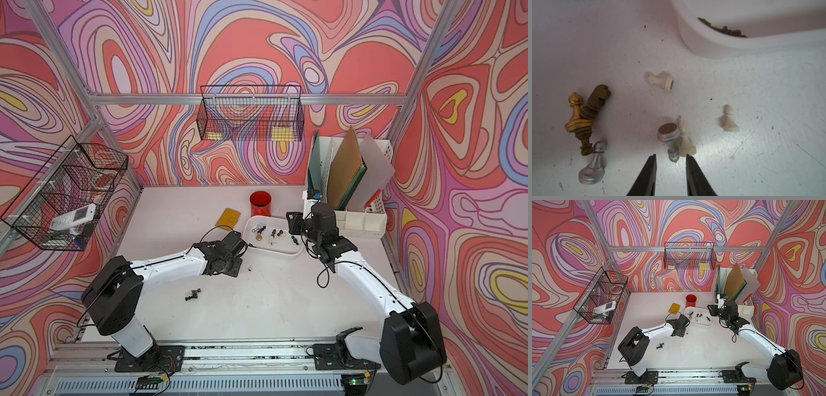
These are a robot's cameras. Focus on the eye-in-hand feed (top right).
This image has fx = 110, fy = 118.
- Does the cream bishop at pixel (685, 139) appear on the right-hand side relative to the gripper? Yes or no?
= yes
- Should the end effector go left or right so it's aligned with the upright cream pawn at pixel (730, 120)?
= right
- Would the gripper still be short of the cream bishop at pixel (685, 139) after advancing 2 cm in the direction it points? Yes or no?
= yes
- Distance the end effector must still advance to come level with the upright cream pawn at pixel (730, 120) (cm)? Just the number.
= 3.8
- offset fingertips→the gold bishop at pixel (574, 111), gripper frame, all three axes
(in cm)
= left: 10.7, up: 2.0 and forward: 4.4
- Before grasping the dark brown knight at pixel (597, 99), what lateral and vertical alignment move is needed (cm)?
= left: 8.0 and up: 3.2
- The silver pawn at pixel (592, 167) sideways from the fingers: how far (cm)?
= left: 8.6
